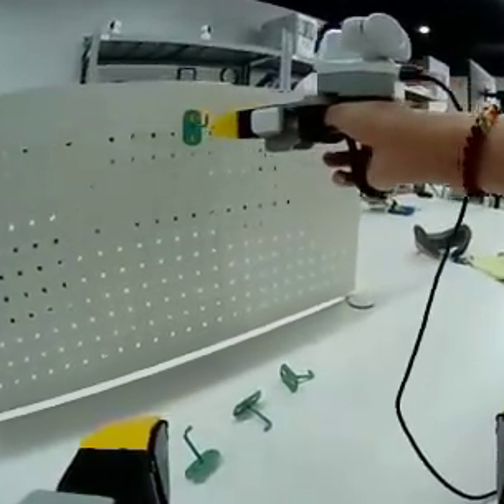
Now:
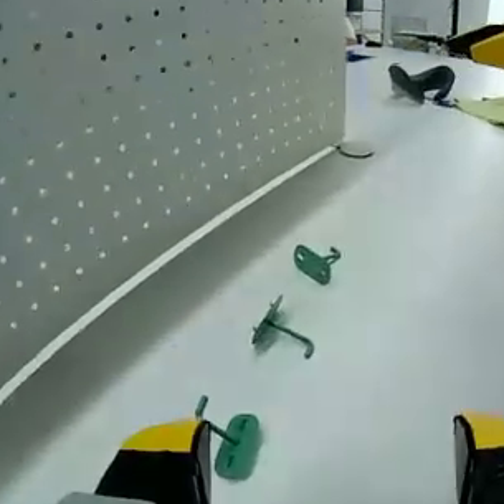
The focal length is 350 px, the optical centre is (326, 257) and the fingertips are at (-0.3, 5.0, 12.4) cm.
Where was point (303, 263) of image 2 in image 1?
[284, 377]
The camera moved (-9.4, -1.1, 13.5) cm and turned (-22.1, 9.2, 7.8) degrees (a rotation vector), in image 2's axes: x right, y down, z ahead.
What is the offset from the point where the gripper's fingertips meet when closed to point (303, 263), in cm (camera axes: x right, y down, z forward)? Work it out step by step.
Match in image 1: (284, 377)
Lens distortion: small
Corrected for the turn = (284, 377) rotated by (22.1, -9.2, -7.8) degrees = (236, 247)
Disparity in x = 236 - 303 = -67 px
Pixels from centre = 236 - 326 = -90 px
Depth = (focal length · move right - pixels from centre · move ahead) / disparity = (350 · (-9.4) - (-90) · 13.5) / (-67) = (-3290 - (-1215)) / (-67) = -2075 / (-67) = 31.0 cm
Right of the camera = (x - centre x) · depth / focal length = (303 - 326) · 31.0 / 350 = -2.0 cm
Down from the camera = (y - centre y) · depth / focal length = (263 - 257) · 31.0 / 350 = 0.5 cm
Offset = (right, down, depth) - fingertips = (-2.0, 0.5, 31.0) - (-0.3, 5.0, 12.4) = (-1.7, -4.5, 18.6) cm
Would closing now pinch that exact spot? no
